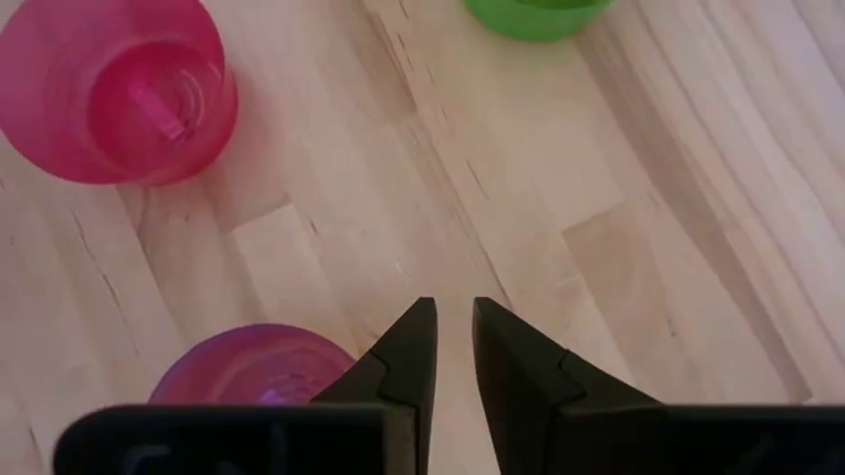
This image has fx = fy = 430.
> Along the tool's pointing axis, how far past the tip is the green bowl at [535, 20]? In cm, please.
18.7 centimeters
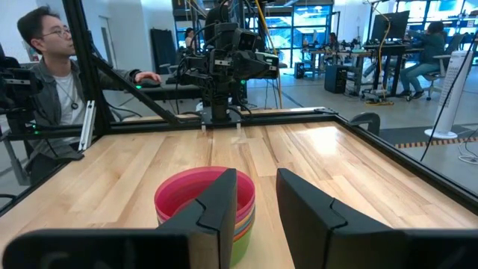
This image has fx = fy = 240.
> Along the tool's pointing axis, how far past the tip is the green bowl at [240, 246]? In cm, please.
12.2 centimeters
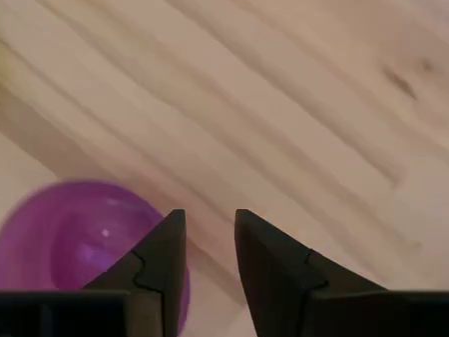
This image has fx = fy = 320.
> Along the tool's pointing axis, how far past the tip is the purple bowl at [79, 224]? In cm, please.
10.4 centimeters
